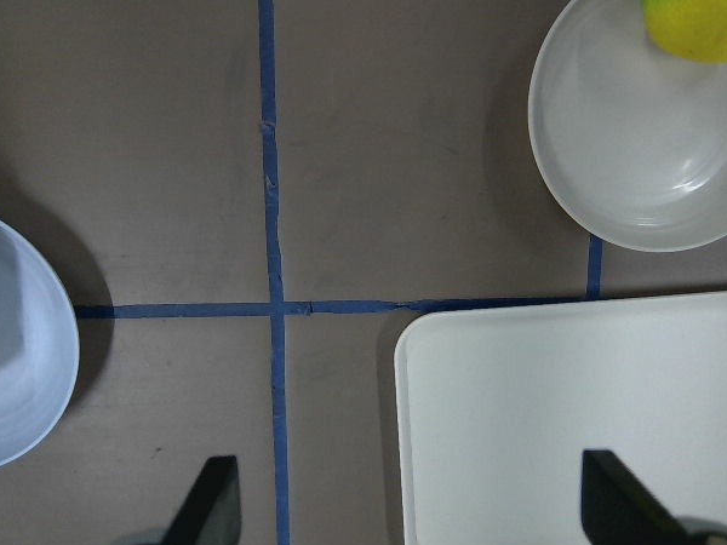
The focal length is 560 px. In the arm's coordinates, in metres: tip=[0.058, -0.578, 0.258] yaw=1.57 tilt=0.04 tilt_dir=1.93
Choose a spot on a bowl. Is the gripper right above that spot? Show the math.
Bowl: at (27, 321)
Spot straight below the gripper: (369, 305)
Error right in the image ≈ -0.250 m
Error up in the image ≈ -0.003 m
Image right, in the arm's axes = (cos(yaw), sin(yaw)) = (cos(1.57), sin(1.57)) = (0.001, 1.000)
Image up, in the arm's axes = (-sin(yaw), cos(yaw)) = (-1.000, 0.001)
Move = error right × image right + error up × image up = -0.250 × (0.001, 1.000) + (-0.003) × (-1.000, 0.001) = (0.003, -0.250) m
Target = tip + move = (0.058, -0.578) + (0.003, -0.250) = (0.061, -0.828) m
Distance to move = √(0.003² + (-0.250)²) = 0.250 m
Lined up (within 0.02 m)? 0.250 ≥ 0.02, so no
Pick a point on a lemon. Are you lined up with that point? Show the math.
Lemon: at (694, 10)
Spot straight below the gripper: (369, 305)
Error right in the image ≈ 0.201 m
Error up in the image ≈ 0.188 m
Image right, in the arm's axes = (cos(yaw), sin(yaw)) = (cos(1.57), sin(1.57)) = (0.001, 1.000)
Image up, in the arm's axes = (-sin(yaw), cos(yaw)) = (-1.000, 0.001)
Move = error right × image right + error up × image up = 0.201 × (0.001, 1.000) + 0.188 × (-1.000, 0.001) = (-0.188, 0.201) m
Target = tip + move = (0.058, -0.578) + (-0.188, 0.201) = (-0.130, -0.377) m
Distance to move = √((-0.188)² + 0.201²) = 0.275 m
Lined up (within 0.02 m)? 0.275 ≥ 0.02, so no
